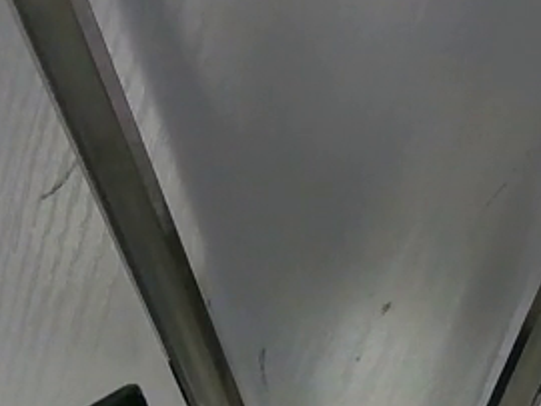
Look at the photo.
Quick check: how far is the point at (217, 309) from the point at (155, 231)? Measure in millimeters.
19 mm
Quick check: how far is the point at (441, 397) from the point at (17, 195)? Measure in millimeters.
91 mm
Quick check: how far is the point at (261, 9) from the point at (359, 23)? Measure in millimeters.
16 mm
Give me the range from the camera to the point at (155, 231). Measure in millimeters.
154 mm
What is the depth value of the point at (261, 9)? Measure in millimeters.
136 mm
